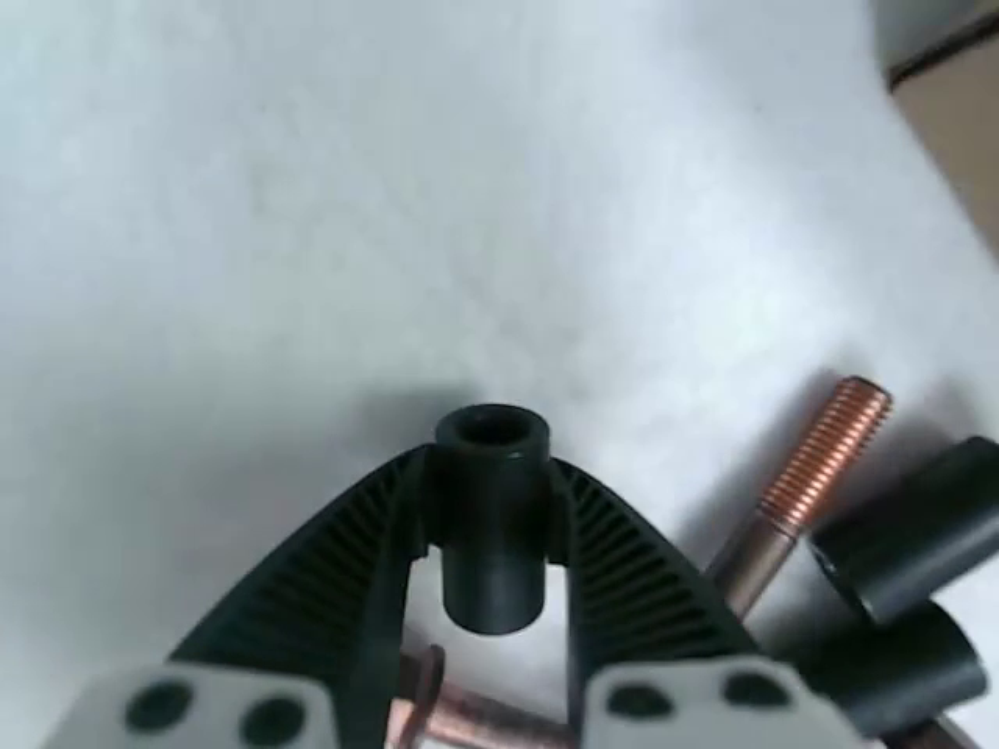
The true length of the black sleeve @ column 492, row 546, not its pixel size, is 4 centimeters.
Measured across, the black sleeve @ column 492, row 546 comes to 2 centimeters.
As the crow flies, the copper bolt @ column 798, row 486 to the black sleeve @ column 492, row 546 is 5 centimeters.
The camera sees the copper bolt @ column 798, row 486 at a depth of 12 centimeters.
